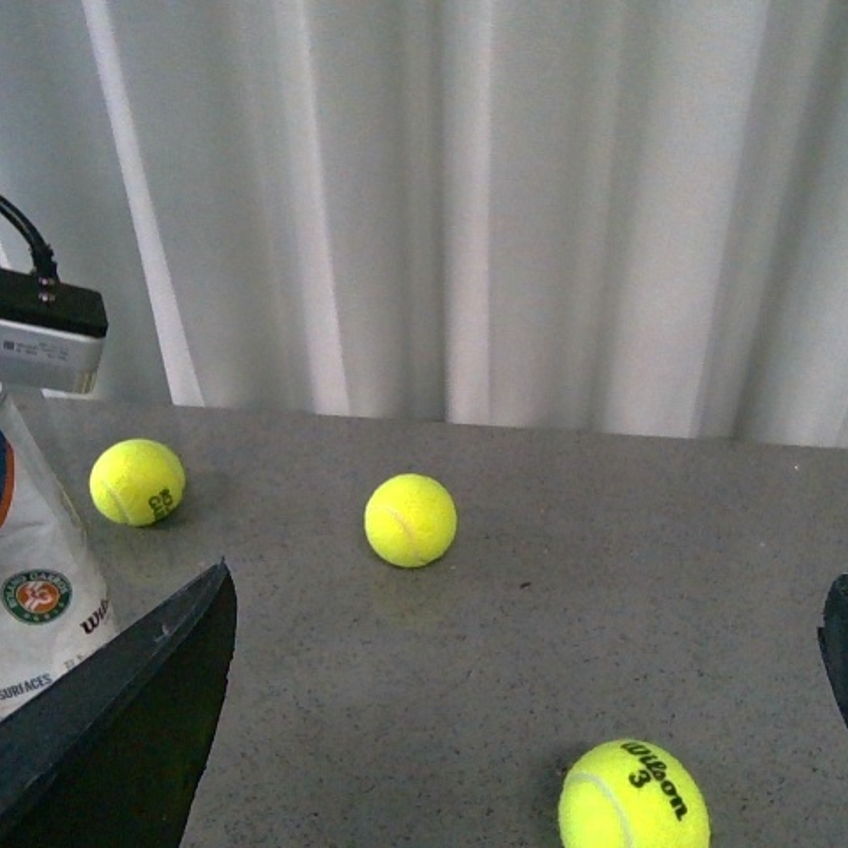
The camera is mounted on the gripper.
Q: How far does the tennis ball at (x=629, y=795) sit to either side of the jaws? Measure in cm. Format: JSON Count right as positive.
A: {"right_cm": 6.5}
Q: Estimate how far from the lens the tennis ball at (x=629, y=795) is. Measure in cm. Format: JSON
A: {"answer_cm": 30.4}
